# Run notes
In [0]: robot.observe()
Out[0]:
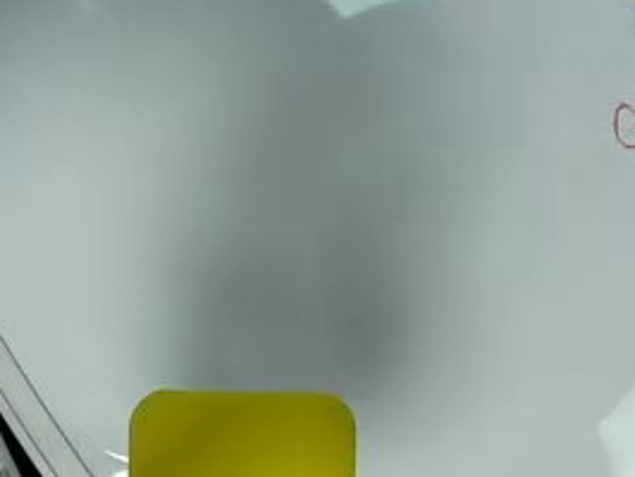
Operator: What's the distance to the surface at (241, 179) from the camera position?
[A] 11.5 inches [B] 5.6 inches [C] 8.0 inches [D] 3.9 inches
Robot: [C]
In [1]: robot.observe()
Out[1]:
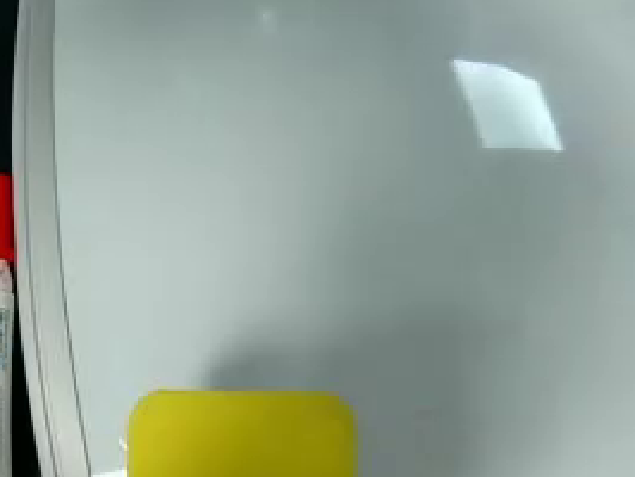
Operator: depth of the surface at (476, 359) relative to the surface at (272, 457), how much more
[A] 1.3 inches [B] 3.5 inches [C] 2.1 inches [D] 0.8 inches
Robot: [B]
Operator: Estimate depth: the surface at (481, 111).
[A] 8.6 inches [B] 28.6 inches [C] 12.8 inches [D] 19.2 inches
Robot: [A]
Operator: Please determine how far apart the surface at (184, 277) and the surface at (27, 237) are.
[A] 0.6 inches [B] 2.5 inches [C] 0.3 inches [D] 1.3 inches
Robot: [B]
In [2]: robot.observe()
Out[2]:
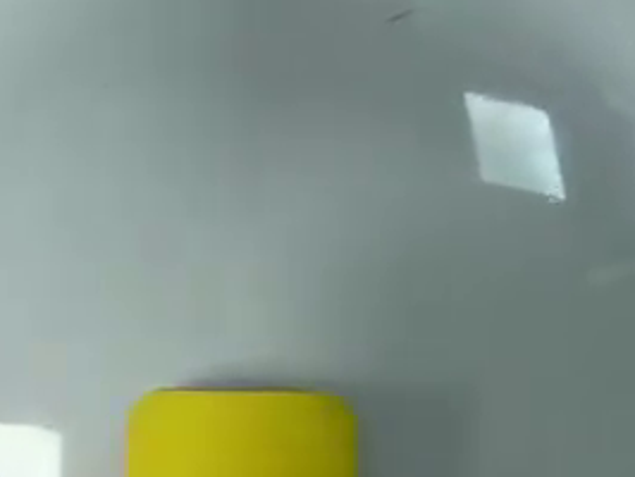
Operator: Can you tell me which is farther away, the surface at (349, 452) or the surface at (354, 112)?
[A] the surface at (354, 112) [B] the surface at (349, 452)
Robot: [A]
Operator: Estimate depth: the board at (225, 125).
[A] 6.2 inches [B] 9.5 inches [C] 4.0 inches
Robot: [A]
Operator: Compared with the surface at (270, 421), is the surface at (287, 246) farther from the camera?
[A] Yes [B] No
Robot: [A]
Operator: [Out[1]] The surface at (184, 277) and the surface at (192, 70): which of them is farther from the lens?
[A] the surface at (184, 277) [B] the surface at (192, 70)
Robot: [B]
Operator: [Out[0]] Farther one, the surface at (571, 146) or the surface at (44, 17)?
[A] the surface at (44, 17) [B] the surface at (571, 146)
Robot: [B]
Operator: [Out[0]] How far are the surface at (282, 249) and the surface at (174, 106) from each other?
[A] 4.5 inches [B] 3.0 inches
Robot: [B]
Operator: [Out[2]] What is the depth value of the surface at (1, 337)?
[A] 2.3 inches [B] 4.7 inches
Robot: [B]
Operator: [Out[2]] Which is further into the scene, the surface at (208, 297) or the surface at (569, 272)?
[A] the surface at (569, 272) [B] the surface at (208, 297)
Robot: [A]
